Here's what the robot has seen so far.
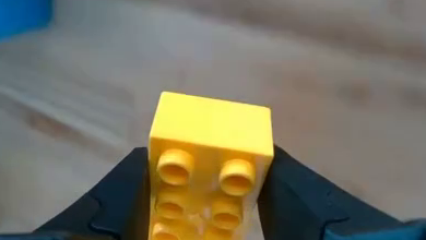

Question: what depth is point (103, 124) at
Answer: 0.215 m.

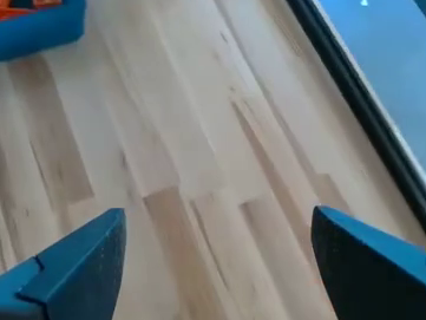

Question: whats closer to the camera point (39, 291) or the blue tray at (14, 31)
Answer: Point (39, 291).

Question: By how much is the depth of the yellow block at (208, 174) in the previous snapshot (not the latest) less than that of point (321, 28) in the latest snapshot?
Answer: 0.417 m.

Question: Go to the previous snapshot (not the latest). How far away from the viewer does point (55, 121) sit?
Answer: 0.233 m.

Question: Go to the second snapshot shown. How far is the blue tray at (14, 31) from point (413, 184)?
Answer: 0.470 m.

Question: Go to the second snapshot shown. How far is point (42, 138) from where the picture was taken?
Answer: 0.395 m.

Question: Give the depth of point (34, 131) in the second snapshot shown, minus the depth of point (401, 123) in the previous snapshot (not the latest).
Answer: 0.246 m.

